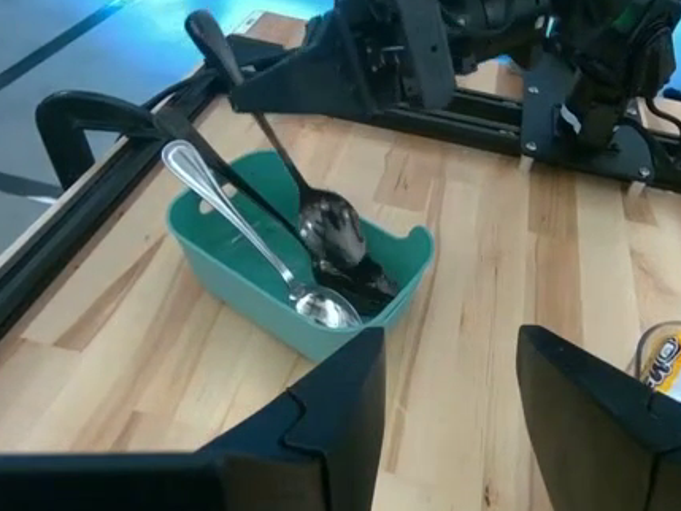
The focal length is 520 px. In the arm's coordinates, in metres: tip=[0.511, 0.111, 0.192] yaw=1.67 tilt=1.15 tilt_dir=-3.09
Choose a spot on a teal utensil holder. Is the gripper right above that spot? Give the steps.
Teal utensil holder: pixel (235, 286)
Where the gripper would land: below the image
Gap right in the image ≈ -0.101 m
Gap up in the image ≈ 0.139 m
Image right, in the arm's axes = (cos(yaw), sin(yaw)) = (cos(1.67), sin(1.67)) = (-0.099, 0.995)
Image up, in the arm's axes = (-sin(yaw), cos(yaw)) = (-0.995, -0.099)
Move = gap right · image right + gap up · image up = -0.101 · (-0.099, 0.995) + 0.139 · (-0.995, -0.099) = (-0.128, -0.114) m
Target = tip + move = (0.511, 0.111) + (-0.128, -0.114) = (0.383, -0.003) m
Length of the move = √((-0.128)² + (-0.114)²) = 0.171 m
Lined up (within 0.02 m)? 0.171 ≥ 0.02, so no
